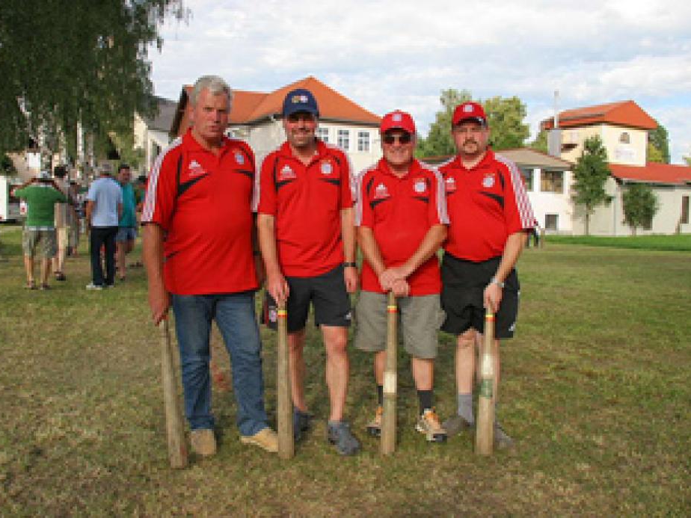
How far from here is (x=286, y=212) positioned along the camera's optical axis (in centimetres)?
386

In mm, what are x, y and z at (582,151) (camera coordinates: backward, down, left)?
(-46104, -8089, -17819)

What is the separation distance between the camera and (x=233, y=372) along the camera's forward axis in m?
3.98

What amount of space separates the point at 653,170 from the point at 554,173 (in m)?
13.5

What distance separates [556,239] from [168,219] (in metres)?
34.2

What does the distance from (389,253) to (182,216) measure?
4.41 ft

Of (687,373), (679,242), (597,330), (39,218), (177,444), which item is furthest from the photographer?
(679,242)

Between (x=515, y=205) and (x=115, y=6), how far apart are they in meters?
13.1

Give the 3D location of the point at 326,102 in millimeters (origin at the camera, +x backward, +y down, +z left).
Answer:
(-43355, -11191, 1367)

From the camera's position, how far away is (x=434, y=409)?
482 centimetres

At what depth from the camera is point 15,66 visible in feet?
39.3

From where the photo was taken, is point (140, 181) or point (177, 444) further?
point (140, 181)

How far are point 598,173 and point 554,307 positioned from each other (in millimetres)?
37820

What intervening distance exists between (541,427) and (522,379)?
49.1 inches

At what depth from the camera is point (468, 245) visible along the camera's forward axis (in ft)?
13.3

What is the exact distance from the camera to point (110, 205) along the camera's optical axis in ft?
34.5

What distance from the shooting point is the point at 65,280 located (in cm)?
1182

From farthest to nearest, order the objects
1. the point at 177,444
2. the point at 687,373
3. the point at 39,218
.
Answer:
the point at 39,218 → the point at 687,373 → the point at 177,444

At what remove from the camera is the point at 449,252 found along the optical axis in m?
4.18

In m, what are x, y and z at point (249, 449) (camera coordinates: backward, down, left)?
(-3.92, 1.23, 0.62)

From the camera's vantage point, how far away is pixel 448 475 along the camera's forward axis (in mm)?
3590

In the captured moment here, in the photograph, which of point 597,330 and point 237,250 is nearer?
point 237,250

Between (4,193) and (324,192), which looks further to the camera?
(4,193)
